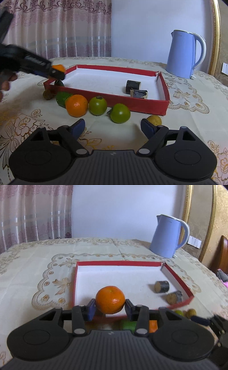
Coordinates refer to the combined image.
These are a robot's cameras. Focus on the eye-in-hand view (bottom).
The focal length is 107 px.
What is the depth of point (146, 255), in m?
0.494
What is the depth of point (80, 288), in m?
0.258
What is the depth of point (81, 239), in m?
0.567
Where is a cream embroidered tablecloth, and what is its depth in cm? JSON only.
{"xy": [28, 270], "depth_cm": 28.7}
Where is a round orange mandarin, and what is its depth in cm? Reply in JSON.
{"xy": [110, 299], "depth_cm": 13.2}
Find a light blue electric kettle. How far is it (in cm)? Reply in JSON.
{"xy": [169, 236], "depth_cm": 46.7}
